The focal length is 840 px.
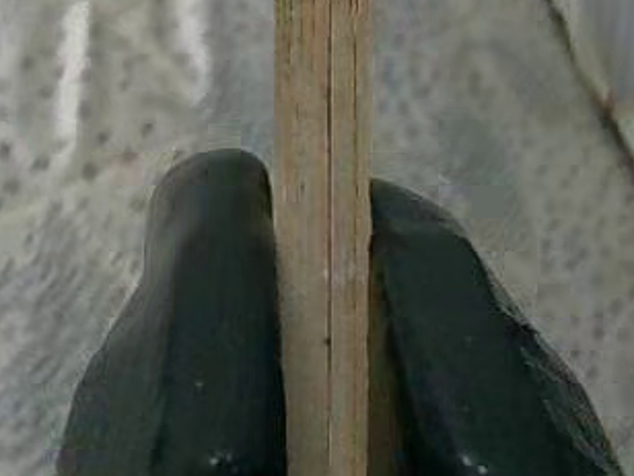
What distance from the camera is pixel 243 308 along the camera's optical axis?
0.066 m

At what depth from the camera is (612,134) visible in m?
0.605

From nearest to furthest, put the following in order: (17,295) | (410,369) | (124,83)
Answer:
1. (410,369)
2. (17,295)
3. (124,83)

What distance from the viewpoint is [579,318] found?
1.519 ft

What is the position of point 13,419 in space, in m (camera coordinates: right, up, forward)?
(-0.101, -0.060, 0.277)

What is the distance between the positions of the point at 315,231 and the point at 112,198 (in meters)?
0.287

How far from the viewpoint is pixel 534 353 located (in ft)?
0.220

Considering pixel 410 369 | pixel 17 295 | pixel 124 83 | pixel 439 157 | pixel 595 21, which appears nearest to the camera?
pixel 410 369

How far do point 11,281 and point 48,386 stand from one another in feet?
0.141

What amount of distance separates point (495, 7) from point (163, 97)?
338 mm

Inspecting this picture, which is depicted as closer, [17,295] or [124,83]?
[17,295]

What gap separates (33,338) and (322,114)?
0.244m

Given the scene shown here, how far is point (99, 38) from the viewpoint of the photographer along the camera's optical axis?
0.400 m

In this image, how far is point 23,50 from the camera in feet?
1.216

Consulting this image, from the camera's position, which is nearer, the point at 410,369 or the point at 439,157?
the point at 410,369

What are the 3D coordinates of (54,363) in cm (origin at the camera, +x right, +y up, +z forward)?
(-9.3, -4.4, 29.5)

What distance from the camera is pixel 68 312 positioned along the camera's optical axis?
0.308m

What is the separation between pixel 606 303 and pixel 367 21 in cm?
43.5

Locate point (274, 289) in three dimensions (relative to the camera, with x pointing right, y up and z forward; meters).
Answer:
(-0.003, -0.004, 0.069)

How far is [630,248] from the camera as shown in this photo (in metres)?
0.531

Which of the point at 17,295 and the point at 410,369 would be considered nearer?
the point at 410,369

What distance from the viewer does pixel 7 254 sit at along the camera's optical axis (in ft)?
1.013

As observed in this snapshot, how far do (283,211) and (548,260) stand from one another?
42.6cm
